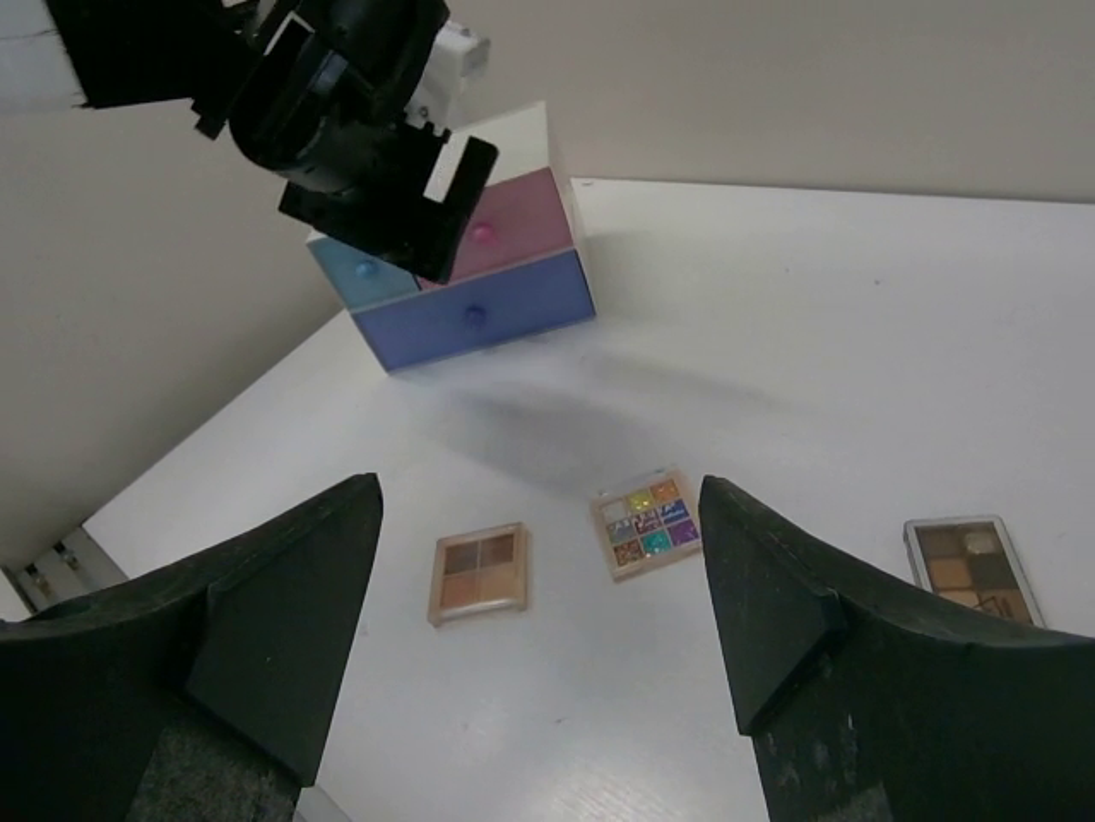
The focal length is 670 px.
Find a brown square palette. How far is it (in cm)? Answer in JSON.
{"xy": [478, 572], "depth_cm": 47.0}
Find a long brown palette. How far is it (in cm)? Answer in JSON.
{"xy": [974, 569], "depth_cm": 36.8}
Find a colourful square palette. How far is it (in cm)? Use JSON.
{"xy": [647, 524], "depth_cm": 46.1}
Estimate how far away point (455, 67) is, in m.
0.402
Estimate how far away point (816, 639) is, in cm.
8.0
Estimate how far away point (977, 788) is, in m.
0.055
